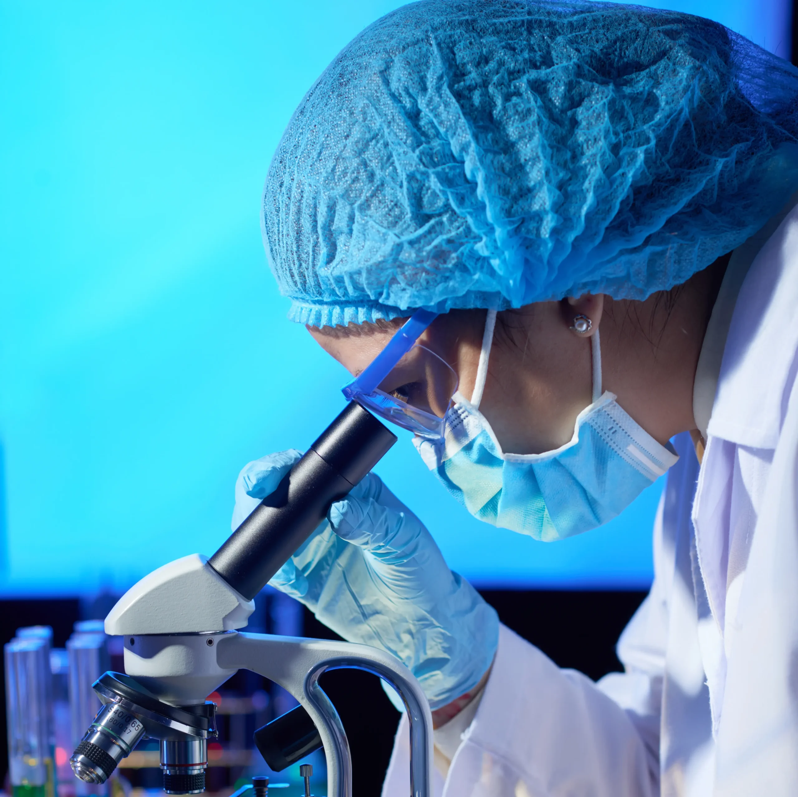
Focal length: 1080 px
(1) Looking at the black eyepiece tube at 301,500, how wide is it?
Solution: Approx. 2.5 centimeters
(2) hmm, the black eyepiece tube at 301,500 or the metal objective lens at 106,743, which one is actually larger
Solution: The black eyepiece tube
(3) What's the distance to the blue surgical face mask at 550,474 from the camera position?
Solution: Approx. 54.4 centimeters
